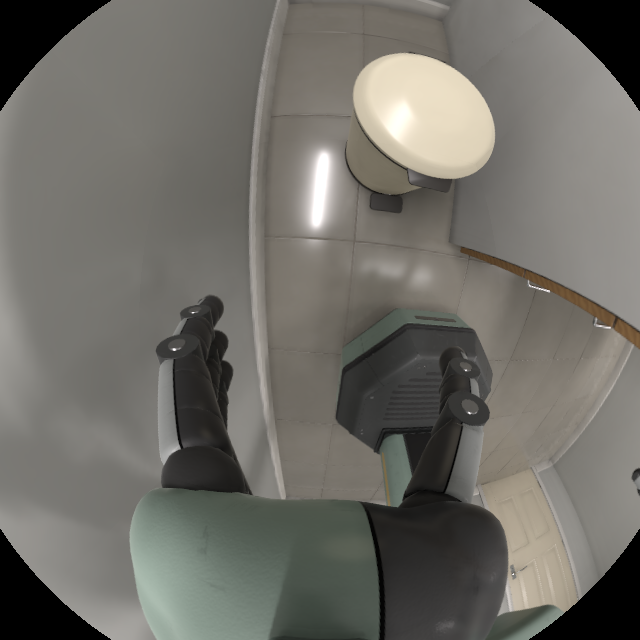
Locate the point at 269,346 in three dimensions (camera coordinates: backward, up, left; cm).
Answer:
(-83.9, -9.9, 18.8)

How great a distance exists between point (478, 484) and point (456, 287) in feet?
6.716

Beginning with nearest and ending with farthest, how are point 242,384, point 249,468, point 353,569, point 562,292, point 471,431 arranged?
point 353,569 → point 471,431 → point 562,292 → point 242,384 → point 249,468

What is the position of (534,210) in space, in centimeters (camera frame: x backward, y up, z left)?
(-25.8, 20.3, -39.7)

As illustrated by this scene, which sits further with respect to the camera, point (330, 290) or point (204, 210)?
point (330, 290)

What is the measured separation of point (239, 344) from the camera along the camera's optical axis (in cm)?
58.6

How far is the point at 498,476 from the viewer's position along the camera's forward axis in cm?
135.4

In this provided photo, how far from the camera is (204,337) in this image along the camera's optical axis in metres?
0.087

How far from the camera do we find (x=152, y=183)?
198 millimetres

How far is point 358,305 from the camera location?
749 mm

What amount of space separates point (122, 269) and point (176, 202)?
13.6cm

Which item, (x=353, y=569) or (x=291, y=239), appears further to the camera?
(x=291, y=239)

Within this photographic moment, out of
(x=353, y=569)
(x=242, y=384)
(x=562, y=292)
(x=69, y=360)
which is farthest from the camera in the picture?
(x=242, y=384)

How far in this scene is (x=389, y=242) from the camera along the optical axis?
2.148ft

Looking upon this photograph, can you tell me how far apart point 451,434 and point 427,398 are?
601 mm

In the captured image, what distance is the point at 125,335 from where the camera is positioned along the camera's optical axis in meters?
0.199

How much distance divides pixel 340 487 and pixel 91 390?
1.657 meters

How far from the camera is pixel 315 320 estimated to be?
782mm

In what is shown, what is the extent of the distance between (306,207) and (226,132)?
336mm

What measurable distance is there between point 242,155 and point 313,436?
3.834 ft

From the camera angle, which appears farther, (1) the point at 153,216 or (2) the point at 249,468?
(2) the point at 249,468

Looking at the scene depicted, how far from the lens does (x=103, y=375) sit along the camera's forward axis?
161 millimetres

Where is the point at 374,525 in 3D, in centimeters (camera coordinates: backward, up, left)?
(-2.4, -3.1, -0.8)
